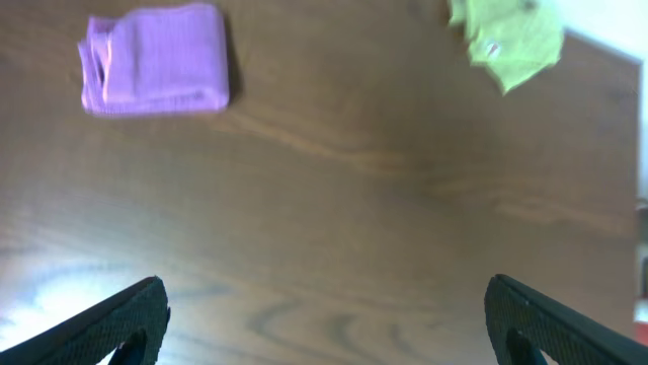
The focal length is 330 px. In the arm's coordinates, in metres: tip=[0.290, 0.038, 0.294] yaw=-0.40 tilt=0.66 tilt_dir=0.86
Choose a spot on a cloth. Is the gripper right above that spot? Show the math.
Cloth: at (154, 52)
Going straight down, the gripper lands at: (261, 259)
Gap right in the image ≈ -0.129 m
Gap up in the image ≈ 0.220 m
Image right, in the arm's axes = (cos(yaw), sin(yaw)) = (cos(-0.40), sin(-0.40)) = (0.921, -0.389)
Image up, in the arm's axes = (-sin(yaw), cos(yaw)) = (0.389, 0.921)
Move = gap right × image right + gap up × image up = -0.129 × (0.921, -0.389) + 0.220 × (0.389, 0.921) = (-0.033, 0.253) m
Target = tip + move = (0.290, 0.038) + (-0.033, 0.253) = (0.257, 0.291) m
Length of the move = √((-0.033)² + 0.253²) = 0.255 m
Lined up (within 0.02 m)? 0.255 ≥ 0.02, so no
